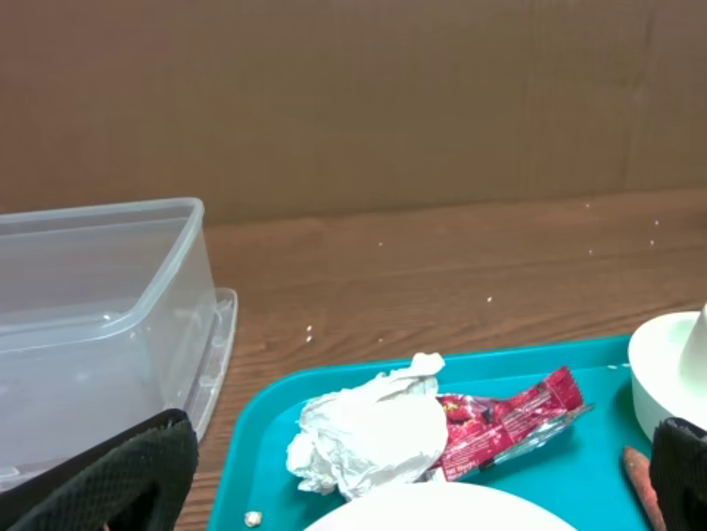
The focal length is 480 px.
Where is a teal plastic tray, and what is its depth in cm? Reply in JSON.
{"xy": [566, 477], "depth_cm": 27.1}
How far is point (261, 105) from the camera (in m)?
0.539
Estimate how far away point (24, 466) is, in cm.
28.3
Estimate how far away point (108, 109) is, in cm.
52.2
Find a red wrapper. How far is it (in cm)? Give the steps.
Position in the image: (498, 428)
Endpoints: (448, 437), (576, 388)
Size in pixels = √((576 - 448)² + (437 - 388)²) = 137 px
Physical size ≈ 8.0 cm
Depth = focal length × physical size / size in pixels = 480 × 8.0 / 137 = 28.0 cm
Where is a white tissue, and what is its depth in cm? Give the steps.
Position in the image: (370, 441)
Endpoints: (290, 471), (441, 406)
Size in pixels = √((441 - 290)² + (471 - 406)²) = 164 px
Physical size ≈ 8.9 cm
Depth = focal length × physical size / size in pixels = 480 × 8.9 / 164 = 26.0 cm
